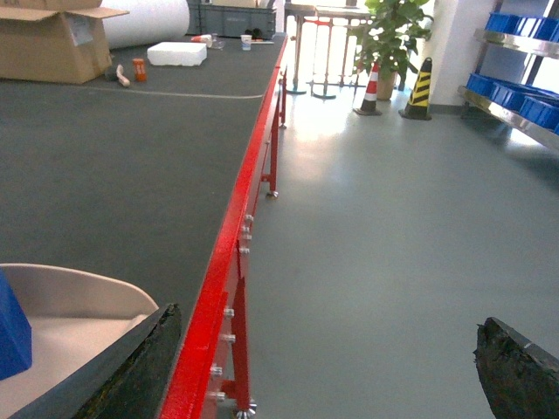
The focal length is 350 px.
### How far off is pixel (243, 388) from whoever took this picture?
104.0cm.

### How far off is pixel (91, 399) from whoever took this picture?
6.5cm.

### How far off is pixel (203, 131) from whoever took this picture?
100.3cm.

